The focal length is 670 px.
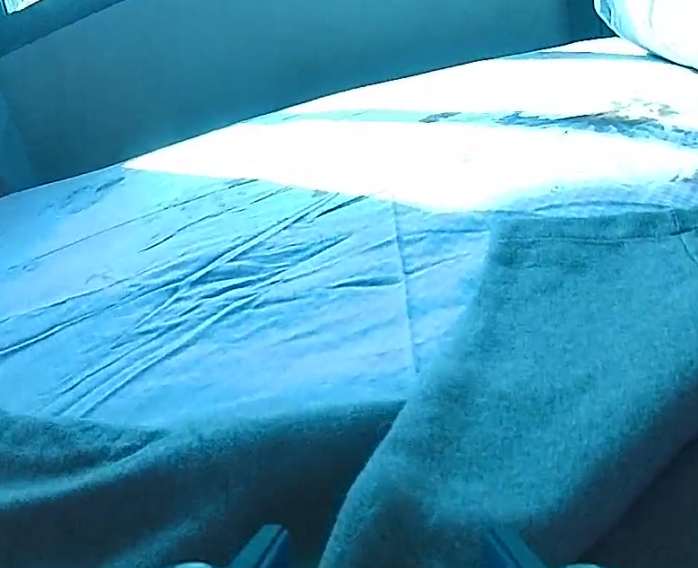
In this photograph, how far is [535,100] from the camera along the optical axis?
2.606 ft

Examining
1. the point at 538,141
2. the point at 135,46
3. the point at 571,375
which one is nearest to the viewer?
the point at 571,375

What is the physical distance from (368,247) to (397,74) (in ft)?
4.205

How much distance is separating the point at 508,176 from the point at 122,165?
36.84 inches

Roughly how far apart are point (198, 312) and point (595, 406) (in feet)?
1.036

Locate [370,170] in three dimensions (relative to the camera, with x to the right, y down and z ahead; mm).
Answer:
(21, -114, 668)

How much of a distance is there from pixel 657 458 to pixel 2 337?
0.557 meters

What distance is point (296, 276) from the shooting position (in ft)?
1.568

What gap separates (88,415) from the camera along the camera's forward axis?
37.6 centimetres

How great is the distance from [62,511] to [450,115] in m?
0.694

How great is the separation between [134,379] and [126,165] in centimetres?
94.4

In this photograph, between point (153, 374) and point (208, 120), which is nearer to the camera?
point (153, 374)

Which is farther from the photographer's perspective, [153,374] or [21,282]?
[21,282]

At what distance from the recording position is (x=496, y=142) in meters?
0.647

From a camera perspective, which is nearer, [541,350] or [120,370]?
[541,350]

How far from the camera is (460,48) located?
164.8cm

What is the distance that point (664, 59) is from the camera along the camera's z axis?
3.009 feet

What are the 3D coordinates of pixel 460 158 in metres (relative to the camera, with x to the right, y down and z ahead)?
(0.104, -0.122, 0.627)

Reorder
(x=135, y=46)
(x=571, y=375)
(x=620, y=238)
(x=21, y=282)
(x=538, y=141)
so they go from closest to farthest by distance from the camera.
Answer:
1. (x=571, y=375)
2. (x=620, y=238)
3. (x=538, y=141)
4. (x=21, y=282)
5. (x=135, y=46)

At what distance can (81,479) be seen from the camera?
0.260 meters

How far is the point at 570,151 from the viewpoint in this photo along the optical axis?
572 millimetres

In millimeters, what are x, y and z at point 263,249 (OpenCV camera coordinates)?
(-70, -29, 546)

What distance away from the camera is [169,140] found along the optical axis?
1.703 m
